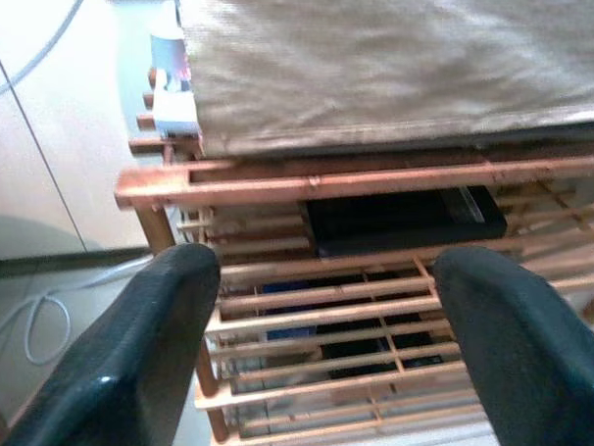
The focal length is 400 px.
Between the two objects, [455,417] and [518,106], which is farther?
[455,417]

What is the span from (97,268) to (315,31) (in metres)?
0.915

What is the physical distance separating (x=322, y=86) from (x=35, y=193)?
79.1 cm

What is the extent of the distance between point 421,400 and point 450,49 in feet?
2.401

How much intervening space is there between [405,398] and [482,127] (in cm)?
65.9

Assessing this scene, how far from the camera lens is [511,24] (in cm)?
28.3

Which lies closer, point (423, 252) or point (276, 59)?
point (276, 59)

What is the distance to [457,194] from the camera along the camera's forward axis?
547 millimetres

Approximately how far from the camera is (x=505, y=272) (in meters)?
0.077

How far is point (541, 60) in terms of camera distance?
12.29 inches

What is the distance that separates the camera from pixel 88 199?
34.15 inches

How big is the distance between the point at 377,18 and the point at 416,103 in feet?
0.247

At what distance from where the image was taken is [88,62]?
2.250 feet

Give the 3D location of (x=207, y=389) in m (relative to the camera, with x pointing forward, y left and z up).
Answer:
(0.617, 0.138, -0.258)

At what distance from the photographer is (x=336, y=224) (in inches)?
19.51

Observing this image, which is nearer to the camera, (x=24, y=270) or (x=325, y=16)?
(x=325, y=16)

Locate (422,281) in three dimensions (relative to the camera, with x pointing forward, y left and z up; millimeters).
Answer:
(481, -152, -71)

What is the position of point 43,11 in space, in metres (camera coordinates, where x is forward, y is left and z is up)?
(0.621, 0.396, 0.331)

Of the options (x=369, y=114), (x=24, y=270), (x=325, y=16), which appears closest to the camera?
(x=325, y=16)

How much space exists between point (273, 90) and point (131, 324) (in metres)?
0.247

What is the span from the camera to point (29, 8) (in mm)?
615

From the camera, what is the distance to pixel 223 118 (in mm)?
292

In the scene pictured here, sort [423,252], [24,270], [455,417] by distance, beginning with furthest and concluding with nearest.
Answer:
[24,270], [455,417], [423,252]
